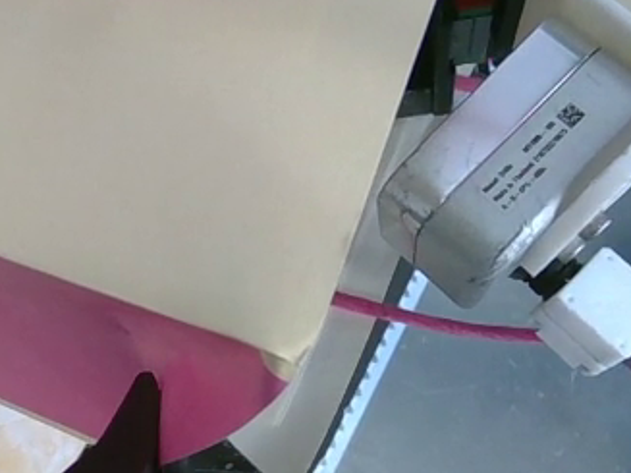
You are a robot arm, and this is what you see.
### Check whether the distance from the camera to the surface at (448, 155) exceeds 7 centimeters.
yes

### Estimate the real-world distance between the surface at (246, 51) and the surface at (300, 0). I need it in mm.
11

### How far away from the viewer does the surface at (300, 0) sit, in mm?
122

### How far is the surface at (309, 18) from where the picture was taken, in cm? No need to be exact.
12

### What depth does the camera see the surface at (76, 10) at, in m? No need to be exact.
0.12

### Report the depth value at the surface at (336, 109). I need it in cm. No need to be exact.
12

